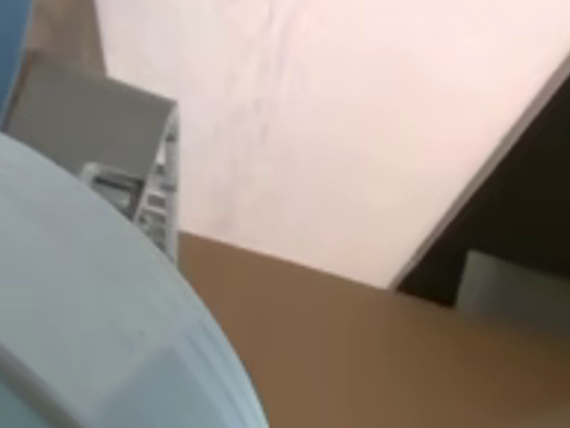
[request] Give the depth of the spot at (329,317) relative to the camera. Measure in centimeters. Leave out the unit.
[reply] 131.1
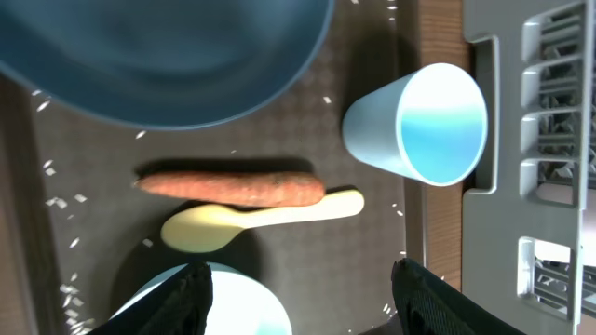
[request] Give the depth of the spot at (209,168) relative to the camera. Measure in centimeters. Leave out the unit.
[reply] 21.7
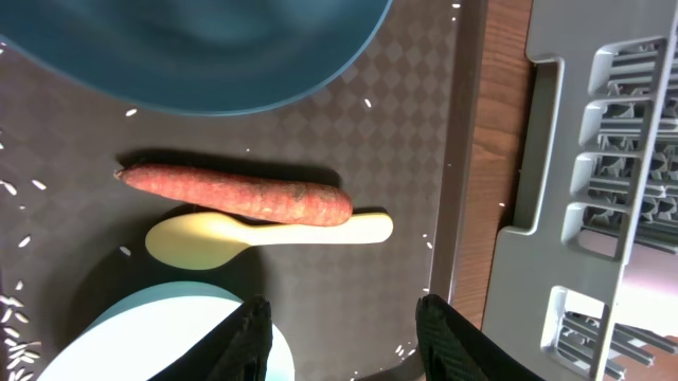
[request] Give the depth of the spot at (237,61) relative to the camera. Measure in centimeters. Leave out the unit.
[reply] 18.4
